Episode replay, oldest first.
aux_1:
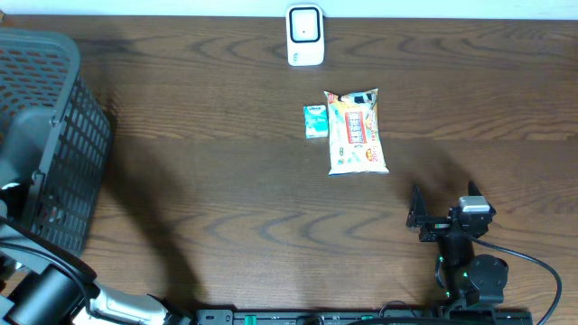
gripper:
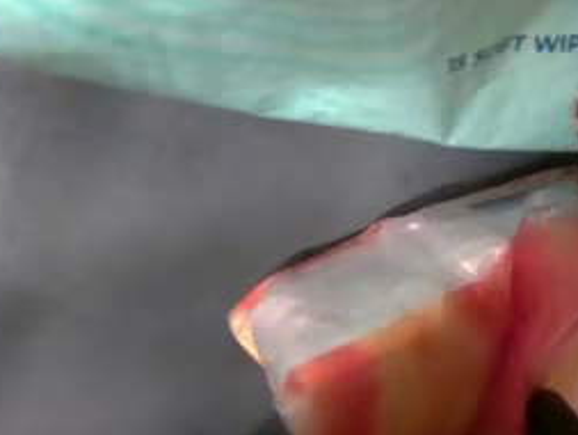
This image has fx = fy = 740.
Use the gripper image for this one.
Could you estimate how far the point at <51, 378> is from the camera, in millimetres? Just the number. 109
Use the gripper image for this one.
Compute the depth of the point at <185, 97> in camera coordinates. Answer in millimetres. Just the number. 79
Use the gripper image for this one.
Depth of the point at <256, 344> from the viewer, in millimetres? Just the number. 94
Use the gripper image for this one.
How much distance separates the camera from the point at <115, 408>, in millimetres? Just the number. 112
